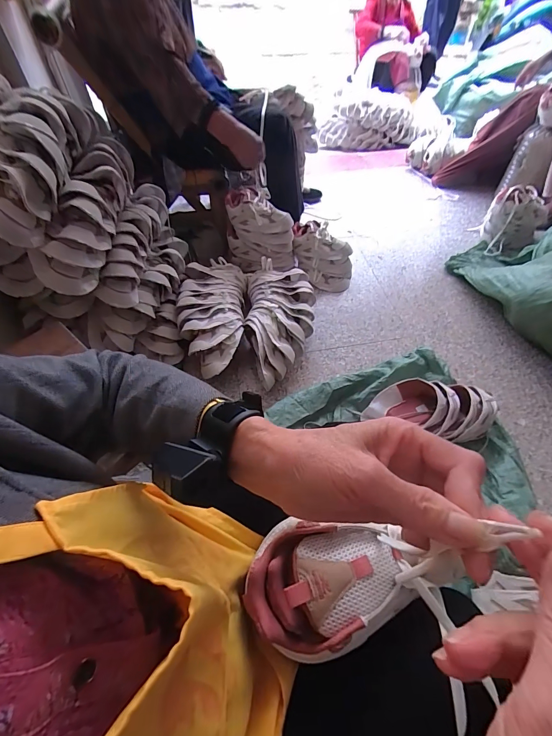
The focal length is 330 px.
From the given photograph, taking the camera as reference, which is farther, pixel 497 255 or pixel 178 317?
pixel 497 255

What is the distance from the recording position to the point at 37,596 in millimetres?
184

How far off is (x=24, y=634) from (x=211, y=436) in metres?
0.141

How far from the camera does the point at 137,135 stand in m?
0.830

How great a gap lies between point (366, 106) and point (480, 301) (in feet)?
3.417

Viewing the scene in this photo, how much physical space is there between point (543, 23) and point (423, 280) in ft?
5.629

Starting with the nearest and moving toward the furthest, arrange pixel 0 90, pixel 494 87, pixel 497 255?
pixel 0 90
pixel 497 255
pixel 494 87

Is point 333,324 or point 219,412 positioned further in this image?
point 333,324

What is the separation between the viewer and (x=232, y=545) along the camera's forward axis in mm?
353

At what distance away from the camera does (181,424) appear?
10.04 inches

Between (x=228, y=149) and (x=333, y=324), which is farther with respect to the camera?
(x=333, y=324)

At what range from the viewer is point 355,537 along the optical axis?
322mm

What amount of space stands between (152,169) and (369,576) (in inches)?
40.75

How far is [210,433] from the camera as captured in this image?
0.241 metres

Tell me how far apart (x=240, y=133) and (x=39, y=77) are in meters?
0.557

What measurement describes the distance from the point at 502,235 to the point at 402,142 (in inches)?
31.67

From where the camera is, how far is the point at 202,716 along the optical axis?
0.223 metres

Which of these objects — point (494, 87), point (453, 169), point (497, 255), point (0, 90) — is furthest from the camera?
point (494, 87)

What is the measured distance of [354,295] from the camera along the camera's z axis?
1.101 metres

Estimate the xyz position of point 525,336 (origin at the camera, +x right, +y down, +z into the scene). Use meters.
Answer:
(0.734, -0.093, 0.976)

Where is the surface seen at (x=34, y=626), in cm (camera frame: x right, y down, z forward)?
(-13.0, 13.9, 17.8)

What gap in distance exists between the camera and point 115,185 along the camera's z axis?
66.8 cm

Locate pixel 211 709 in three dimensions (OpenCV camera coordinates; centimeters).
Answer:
(-4.5, 24.1, 23.4)
